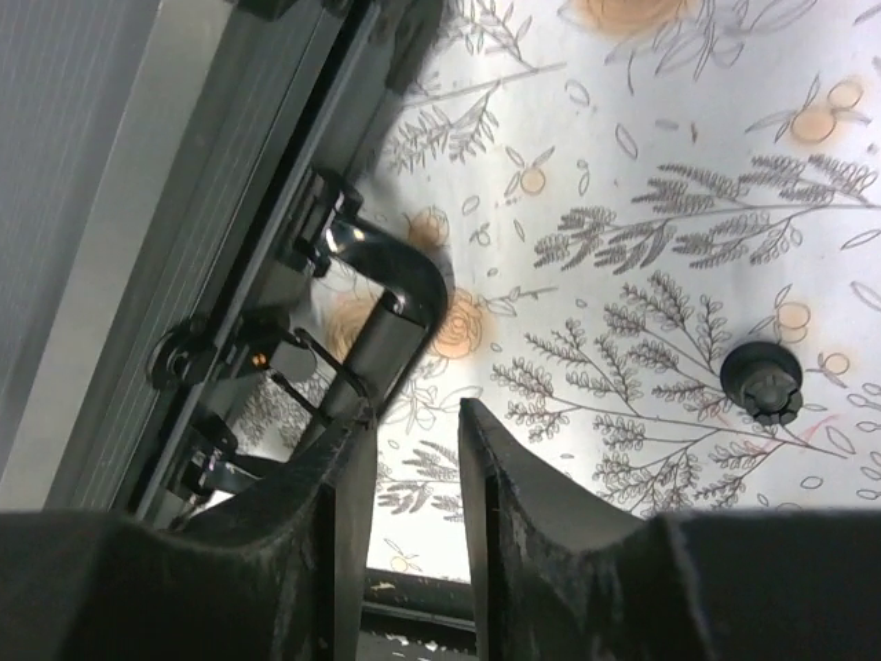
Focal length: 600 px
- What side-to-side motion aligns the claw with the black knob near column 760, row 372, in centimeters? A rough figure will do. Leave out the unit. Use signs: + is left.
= -10
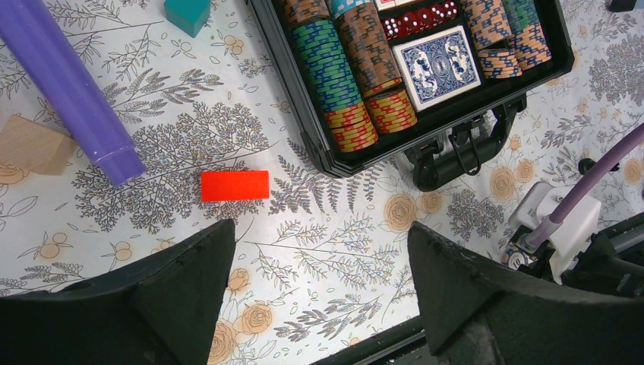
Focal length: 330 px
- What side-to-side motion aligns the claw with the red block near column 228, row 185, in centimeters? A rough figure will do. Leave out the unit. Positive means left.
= 7
